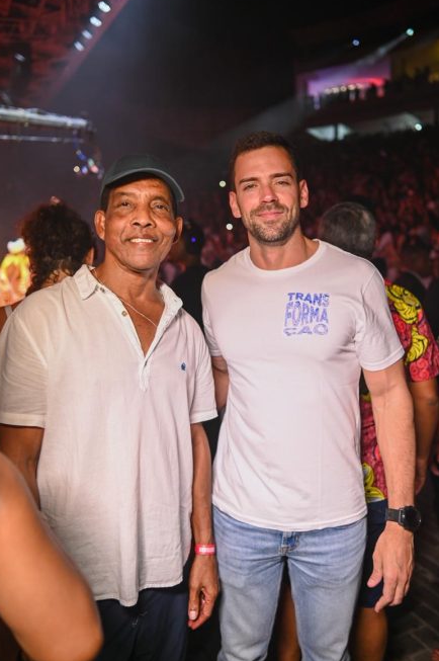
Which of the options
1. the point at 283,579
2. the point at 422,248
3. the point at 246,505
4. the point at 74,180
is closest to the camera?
the point at 246,505

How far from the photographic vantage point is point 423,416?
2.53 meters

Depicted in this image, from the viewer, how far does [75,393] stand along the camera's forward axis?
64.9 inches

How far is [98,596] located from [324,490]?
874mm

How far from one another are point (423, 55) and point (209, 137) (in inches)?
420

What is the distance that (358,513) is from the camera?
2.01m

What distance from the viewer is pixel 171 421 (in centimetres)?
180

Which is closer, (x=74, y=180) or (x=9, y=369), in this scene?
(x=9, y=369)

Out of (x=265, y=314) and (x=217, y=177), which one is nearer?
(x=265, y=314)

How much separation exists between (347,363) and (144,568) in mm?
1040

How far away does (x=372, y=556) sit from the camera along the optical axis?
2.22 m

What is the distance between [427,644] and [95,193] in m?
15.7

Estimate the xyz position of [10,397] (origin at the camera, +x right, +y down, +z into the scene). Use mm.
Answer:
(-654, 209, 1622)

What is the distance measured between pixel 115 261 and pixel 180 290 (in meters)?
1.56

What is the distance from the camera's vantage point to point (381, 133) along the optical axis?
18.5m

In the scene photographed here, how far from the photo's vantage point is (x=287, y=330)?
1.99m

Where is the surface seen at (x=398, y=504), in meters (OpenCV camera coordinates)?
(0.68, 0.66, 1.98)

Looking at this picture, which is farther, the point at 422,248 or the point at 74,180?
the point at 74,180

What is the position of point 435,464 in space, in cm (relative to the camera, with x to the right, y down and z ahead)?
(170, 105, 408)

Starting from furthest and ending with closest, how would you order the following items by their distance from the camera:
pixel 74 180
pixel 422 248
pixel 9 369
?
pixel 74 180
pixel 422 248
pixel 9 369

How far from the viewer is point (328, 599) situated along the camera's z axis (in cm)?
199

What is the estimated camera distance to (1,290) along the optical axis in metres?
9.27

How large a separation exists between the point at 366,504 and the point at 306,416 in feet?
1.89
